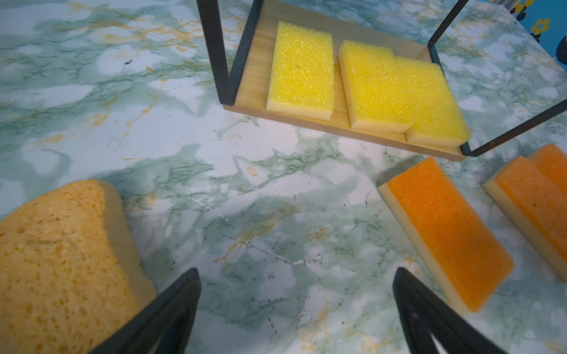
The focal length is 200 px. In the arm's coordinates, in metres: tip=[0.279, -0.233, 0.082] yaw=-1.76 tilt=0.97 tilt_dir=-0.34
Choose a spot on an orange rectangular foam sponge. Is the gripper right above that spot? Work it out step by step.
Orange rectangular foam sponge: pixel (469, 263)
Going straight down, the gripper lands at: (275, 278)
Offset right in the picture ≈ 0.167 m
Offset up in the picture ≈ 0.009 m
Picture right, in the arm's axes = (cos(yaw), sin(yaw)) = (cos(-1.76), sin(-1.76)) = (-0.188, -0.982)
Picture up, in the arm's axes = (-sin(yaw), cos(yaw)) = (0.982, -0.188)
Move = offset right × picture right + offset up × picture up = 0.167 × (-0.188, -0.982) + 0.009 × (0.982, -0.188) = (-0.023, -0.166) m
New position = tip + move = (0.279, -0.233) + (-0.023, -0.166) = (0.256, -0.399) m
Distance to move = √((-0.023)² + (-0.166)²) = 0.168 m
Lined up (within 0.02 m)? 0.168 ≥ 0.02, so no
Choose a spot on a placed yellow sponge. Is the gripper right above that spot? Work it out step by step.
Placed yellow sponge: pixel (440, 127)
Going straight down, the gripper lands at: (275, 278)
Offset right in the picture ≈ 0.173 m
Offset up in the picture ≈ 0.137 m
Picture right, in the arm's axes = (cos(yaw), sin(yaw)) = (cos(-1.76), sin(-1.76)) = (-0.188, -0.982)
Picture up, in the arm's axes = (-sin(yaw), cos(yaw)) = (0.982, -0.188)
Move = offset right × picture right + offset up × picture up = 0.173 × (-0.188, -0.982) + 0.137 × (0.982, -0.188) = (0.102, -0.196) m
New position = tip + move = (0.279, -0.233) + (0.102, -0.196) = (0.381, -0.429) m
Distance to move = √(0.102² + (-0.196)²) = 0.221 m
Lined up (within 0.02 m)? 0.221 ≥ 0.02, so no
